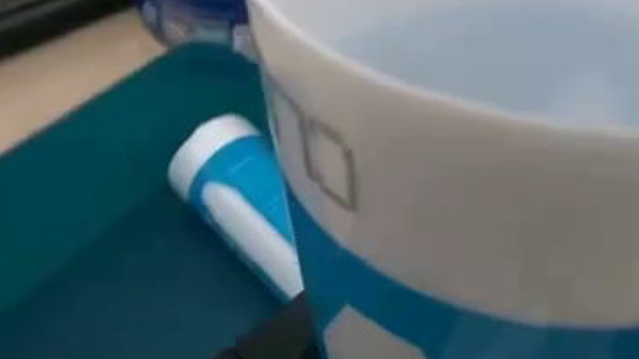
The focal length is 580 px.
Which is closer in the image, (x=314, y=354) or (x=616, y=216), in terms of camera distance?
(x=616, y=216)

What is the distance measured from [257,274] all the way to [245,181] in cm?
4.3

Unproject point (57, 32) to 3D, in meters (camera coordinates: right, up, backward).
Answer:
(-0.156, 0.089, -0.375)

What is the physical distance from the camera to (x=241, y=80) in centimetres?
29.1

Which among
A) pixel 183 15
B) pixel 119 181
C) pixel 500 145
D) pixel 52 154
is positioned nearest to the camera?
pixel 500 145

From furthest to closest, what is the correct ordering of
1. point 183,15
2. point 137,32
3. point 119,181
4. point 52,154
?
1. point 137,32
2. point 183,15
3. point 119,181
4. point 52,154

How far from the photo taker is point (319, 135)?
49 millimetres

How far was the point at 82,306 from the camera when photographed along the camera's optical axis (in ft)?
0.889

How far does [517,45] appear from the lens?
0.089 m

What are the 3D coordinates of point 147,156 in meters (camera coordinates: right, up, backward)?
(-0.080, 0.011, -0.289)

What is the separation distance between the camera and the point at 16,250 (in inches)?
10.08

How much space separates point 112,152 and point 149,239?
0.048 m

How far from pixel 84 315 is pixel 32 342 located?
2.1cm

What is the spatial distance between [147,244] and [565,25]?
0.808 feet

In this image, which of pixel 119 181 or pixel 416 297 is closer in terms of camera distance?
pixel 416 297

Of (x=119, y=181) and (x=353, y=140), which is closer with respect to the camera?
(x=353, y=140)

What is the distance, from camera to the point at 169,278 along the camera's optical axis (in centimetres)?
28.3

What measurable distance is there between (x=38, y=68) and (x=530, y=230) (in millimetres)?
369

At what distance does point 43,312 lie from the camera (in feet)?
0.878

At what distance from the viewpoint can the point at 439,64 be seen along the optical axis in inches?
3.47

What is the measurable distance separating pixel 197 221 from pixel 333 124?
0.870ft

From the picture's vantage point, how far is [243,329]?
10.68 inches

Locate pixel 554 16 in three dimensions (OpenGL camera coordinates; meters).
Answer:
(0.037, 0.026, -0.085)
